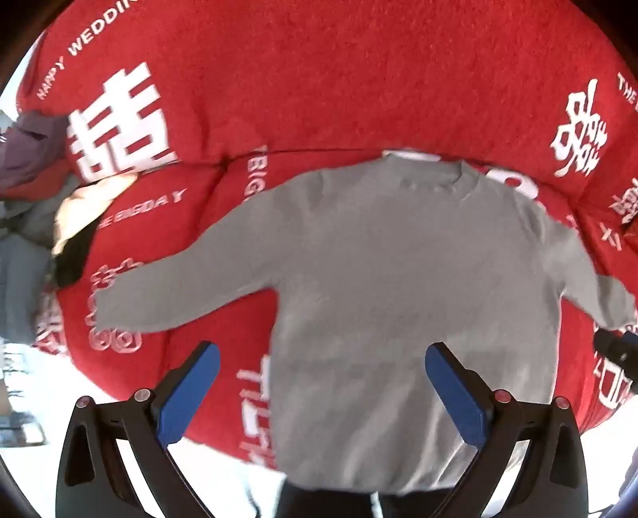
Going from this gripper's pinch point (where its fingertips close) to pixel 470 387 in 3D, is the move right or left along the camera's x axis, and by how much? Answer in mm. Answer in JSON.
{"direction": "right", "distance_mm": 57}

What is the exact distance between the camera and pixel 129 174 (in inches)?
16.42

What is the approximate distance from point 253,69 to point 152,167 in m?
0.329

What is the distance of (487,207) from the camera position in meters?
0.279

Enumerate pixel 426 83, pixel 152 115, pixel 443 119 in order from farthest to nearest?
pixel 152 115 > pixel 443 119 > pixel 426 83

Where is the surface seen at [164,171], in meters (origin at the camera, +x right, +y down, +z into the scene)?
(-0.343, -0.219, 0.431)

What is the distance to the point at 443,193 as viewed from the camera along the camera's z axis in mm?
305

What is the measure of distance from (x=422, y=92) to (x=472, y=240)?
0.199 metres

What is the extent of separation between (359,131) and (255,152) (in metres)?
0.182

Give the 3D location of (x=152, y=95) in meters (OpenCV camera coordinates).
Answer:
(-0.294, -0.309, 0.270)

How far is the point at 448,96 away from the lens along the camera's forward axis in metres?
0.221

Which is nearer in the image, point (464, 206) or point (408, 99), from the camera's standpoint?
point (408, 99)

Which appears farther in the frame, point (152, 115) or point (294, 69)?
point (152, 115)

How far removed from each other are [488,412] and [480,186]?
0.345m

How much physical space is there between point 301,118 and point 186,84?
20.9 centimetres

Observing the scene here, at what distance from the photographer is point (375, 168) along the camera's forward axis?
1.070 ft

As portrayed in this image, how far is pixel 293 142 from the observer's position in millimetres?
337

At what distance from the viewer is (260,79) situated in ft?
0.823

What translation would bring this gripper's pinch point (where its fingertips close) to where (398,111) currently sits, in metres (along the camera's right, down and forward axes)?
(0.101, -0.243, 0.131)

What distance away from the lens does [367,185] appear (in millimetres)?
320

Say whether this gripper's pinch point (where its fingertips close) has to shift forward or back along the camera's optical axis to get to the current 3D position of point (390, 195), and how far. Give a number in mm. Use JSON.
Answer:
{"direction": "forward", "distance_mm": 186}

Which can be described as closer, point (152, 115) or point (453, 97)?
point (453, 97)

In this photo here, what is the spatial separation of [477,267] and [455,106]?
0.210 m

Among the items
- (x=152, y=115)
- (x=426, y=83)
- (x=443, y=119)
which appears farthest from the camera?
(x=152, y=115)

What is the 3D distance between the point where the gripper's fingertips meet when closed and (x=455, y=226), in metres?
0.245

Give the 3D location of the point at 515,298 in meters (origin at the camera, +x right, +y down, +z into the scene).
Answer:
(0.230, 0.032, 0.223)

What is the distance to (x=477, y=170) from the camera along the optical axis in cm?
31.1
